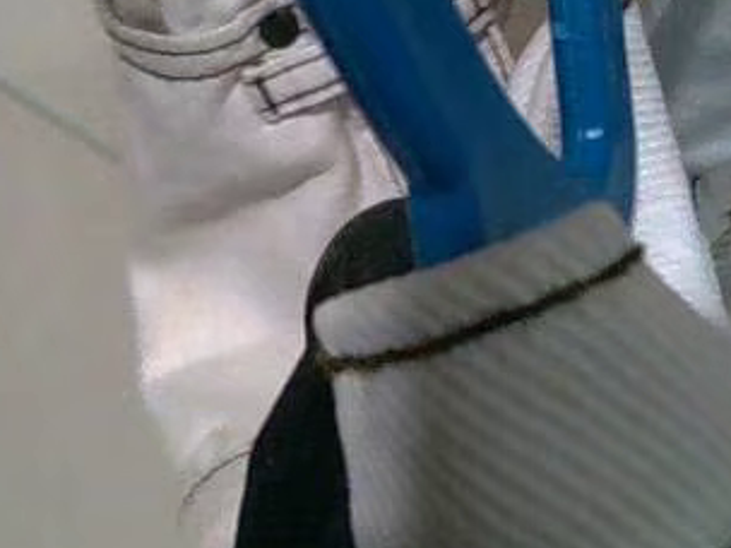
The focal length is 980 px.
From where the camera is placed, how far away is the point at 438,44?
6.0 centimetres

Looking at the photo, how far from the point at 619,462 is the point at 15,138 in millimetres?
776

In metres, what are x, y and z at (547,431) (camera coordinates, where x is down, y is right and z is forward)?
(0.010, 0.011, 0.063)

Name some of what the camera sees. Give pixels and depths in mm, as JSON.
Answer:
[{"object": "white cloth", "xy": [537, 445], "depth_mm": 63}]

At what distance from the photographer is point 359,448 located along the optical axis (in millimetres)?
68

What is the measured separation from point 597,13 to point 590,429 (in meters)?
0.034

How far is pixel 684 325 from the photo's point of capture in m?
0.068

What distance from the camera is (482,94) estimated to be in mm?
63

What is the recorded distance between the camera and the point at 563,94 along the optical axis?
0.079 m

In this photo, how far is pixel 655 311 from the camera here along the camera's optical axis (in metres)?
0.066

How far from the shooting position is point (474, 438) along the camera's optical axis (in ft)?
0.208

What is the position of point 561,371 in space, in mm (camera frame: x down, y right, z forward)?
(6, 12, 63)

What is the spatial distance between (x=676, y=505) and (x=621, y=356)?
0.010m

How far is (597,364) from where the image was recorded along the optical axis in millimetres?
63

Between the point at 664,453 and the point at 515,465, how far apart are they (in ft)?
0.033
